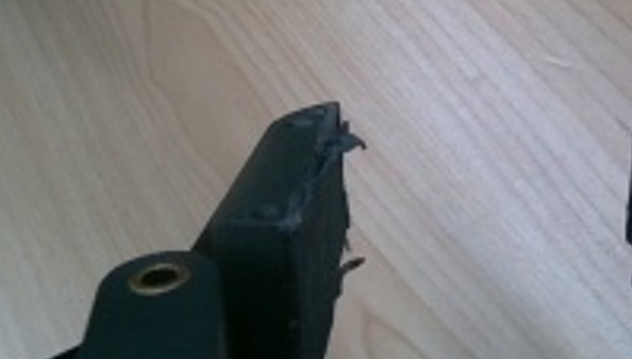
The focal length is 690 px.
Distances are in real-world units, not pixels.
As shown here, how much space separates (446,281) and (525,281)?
0.061ft

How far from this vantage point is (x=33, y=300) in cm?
19.3

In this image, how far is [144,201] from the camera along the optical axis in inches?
7.74

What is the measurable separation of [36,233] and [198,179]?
0.04 meters

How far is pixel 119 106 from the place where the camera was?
0.21m

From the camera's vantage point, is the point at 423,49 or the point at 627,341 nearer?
the point at 627,341

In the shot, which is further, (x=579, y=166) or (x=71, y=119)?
(x=71, y=119)

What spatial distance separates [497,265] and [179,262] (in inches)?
4.13

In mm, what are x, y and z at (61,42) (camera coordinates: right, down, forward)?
(-78, -43, 230)

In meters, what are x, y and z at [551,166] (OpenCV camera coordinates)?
(0.059, -0.003, 0.168)

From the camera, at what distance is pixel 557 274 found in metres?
0.16

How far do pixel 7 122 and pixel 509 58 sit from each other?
5.86 inches

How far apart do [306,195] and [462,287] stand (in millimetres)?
94

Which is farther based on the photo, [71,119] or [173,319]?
[71,119]

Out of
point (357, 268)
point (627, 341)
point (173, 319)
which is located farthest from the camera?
point (357, 268)

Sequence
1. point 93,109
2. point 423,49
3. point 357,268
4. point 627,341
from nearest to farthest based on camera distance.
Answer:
point 627,341, point 357,268, point 423,49, point 93,109

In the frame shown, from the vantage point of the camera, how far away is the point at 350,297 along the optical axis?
0.17m

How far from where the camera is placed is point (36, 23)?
0.24 m

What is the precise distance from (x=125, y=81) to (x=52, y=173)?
0.03 meters

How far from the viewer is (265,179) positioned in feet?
0.27

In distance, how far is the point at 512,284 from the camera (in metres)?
0.16

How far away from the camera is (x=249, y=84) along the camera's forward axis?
20.4cm

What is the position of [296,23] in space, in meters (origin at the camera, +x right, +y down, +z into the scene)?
(-0.005, -0.047, 0.208)
